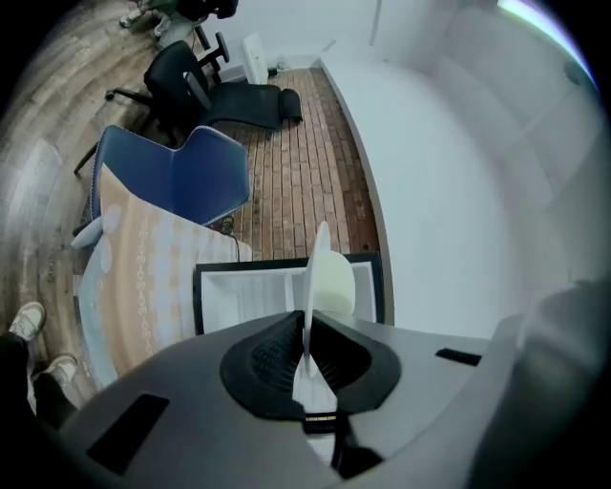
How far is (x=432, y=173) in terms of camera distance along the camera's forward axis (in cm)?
63.0

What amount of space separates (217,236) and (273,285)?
271 mm

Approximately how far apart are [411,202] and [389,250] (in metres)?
0.284

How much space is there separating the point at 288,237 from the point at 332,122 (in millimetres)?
930

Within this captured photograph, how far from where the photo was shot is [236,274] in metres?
0.321

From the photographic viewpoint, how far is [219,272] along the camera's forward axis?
32.2cm

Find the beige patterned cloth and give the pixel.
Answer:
(143, 277)

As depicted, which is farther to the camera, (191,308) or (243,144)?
(243,144)

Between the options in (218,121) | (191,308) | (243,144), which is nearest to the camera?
(191,308)

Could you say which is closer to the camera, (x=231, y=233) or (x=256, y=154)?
(x=231, y=233)

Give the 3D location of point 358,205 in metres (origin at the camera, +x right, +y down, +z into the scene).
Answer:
(0.289, -0.208, 0.760)

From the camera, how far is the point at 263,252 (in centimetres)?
74.4

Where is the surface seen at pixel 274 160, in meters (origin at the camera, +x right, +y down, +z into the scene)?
(-0.205, -0.532, 0.846)

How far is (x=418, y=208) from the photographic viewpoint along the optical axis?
601 mm

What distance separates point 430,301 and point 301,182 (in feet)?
3.002

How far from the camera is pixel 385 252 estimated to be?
0.621m

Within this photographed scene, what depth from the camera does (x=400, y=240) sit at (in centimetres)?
58.2

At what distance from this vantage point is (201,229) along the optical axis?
39.4 cm
